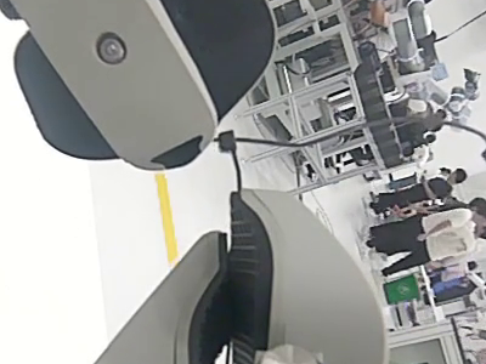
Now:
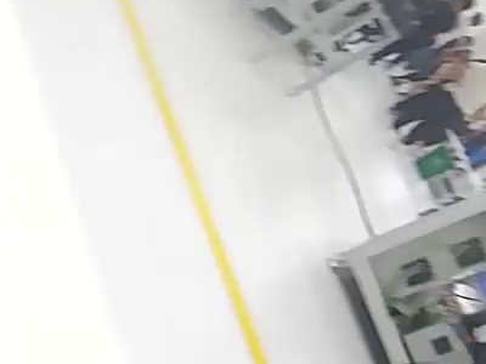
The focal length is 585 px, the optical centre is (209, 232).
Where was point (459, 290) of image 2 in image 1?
out of view
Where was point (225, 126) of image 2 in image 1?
[215, 215]
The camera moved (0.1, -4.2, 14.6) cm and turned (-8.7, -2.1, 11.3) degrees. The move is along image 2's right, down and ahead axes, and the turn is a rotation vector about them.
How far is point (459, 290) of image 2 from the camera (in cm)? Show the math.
Same point in image 1: out of view, so can't triangulate
Depth ≈ 296.7 cm
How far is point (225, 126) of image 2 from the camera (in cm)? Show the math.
Same point in image 1: (215, 215)
Lens distortion: small
Without the rotation = (215, 215) rotated by (8.7, 2.1, -11.3) degrees = (224, 123)
Disparity in y = 123 − 126 = -3 px, too small to triangulate
Depth ≈ 282.6 cm
